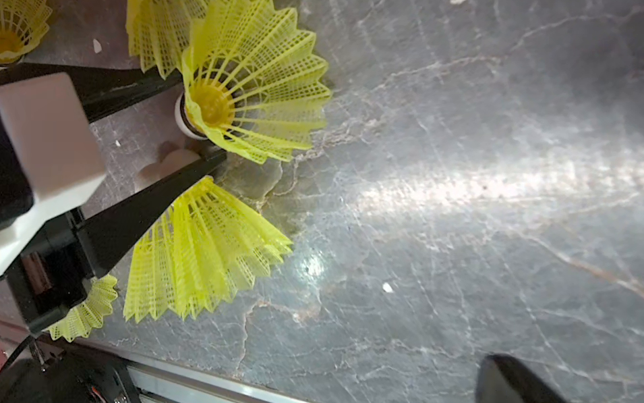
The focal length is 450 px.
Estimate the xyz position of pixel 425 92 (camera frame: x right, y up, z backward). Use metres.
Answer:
(0.038, 0.039, -0.175)

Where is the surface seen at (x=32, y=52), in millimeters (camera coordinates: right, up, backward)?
(-217, 103, -304)

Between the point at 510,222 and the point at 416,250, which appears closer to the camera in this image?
the point at 510,222

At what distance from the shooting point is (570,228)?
0.566 feet

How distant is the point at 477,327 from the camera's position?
0.21 m

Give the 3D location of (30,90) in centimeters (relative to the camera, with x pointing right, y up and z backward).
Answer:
(-7.5, 2.6, -10.5)

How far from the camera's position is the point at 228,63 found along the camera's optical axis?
0.18 metres

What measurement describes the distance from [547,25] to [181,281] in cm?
19.2

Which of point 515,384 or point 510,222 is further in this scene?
point 510,222

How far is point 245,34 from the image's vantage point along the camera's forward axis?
180 millimetres

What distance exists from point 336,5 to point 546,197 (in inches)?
3.93

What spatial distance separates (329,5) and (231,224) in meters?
0.11

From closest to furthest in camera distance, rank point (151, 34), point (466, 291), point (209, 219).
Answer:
point (151, 34), point (466, 291), point (209, 219)

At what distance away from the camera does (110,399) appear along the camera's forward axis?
463mm

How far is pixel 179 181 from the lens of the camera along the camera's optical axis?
0.20m

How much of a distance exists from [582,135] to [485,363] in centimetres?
8.9

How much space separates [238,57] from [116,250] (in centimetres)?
9.0

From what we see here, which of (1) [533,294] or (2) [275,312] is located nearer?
(1) [533,294]

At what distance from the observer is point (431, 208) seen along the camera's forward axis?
0.20 m

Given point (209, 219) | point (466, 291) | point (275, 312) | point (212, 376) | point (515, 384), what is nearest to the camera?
point (515, 384)

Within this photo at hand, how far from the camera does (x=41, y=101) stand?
107 millimetres

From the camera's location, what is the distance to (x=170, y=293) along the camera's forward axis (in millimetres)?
244

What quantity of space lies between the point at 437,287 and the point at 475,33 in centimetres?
10.4
